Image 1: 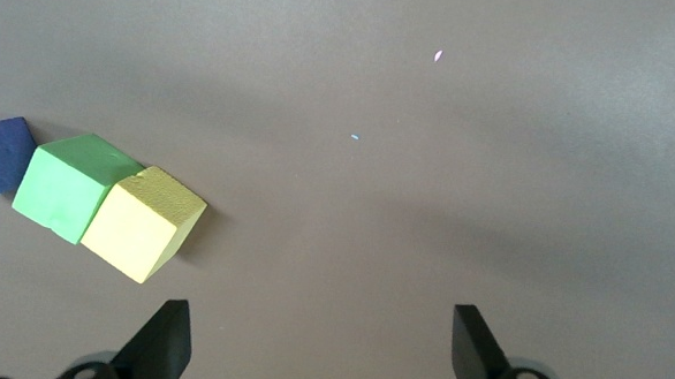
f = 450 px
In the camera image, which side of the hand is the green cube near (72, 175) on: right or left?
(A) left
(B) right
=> A
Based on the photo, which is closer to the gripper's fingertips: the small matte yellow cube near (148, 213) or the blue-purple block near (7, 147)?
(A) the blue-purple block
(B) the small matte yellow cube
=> B
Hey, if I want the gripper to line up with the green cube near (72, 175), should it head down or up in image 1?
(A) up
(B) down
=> A
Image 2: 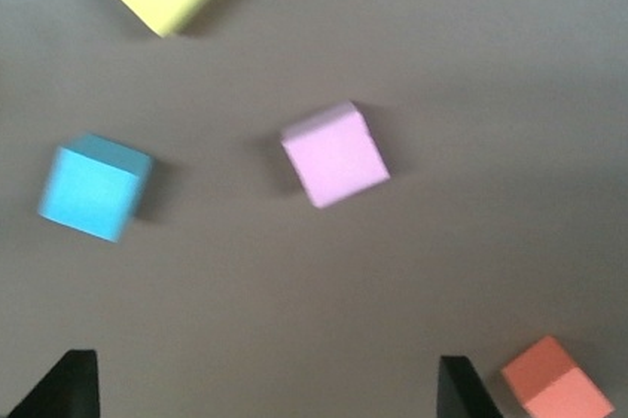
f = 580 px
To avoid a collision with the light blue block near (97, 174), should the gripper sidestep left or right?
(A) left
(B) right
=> B
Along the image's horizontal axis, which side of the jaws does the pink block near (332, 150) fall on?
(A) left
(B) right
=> B
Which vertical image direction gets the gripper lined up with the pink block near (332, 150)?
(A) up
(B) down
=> A
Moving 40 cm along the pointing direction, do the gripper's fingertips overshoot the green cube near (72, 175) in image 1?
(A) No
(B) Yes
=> B
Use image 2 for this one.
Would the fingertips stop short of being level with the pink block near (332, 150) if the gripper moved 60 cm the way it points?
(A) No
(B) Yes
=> A
